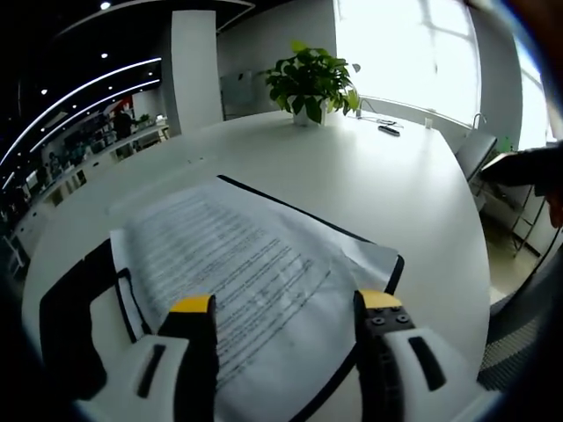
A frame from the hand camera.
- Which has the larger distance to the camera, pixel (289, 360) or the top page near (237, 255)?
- Of pixel (289, 360) and the top page near (237, 255), the one sitting further away is the top page near (237, 255).
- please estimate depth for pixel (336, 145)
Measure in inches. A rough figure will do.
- Looking through the camera, pixel (336, 145) is about 18 inches away.
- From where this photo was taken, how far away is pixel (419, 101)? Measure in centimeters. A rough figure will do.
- Pixel (419, 101) appears at a camera distance of 134 centimeters.
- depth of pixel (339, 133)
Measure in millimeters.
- The estimated depth of pixel (339, 133) from the camera is 582 millimeters.
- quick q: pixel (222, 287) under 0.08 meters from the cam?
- No.
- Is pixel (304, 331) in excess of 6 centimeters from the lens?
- Yes.
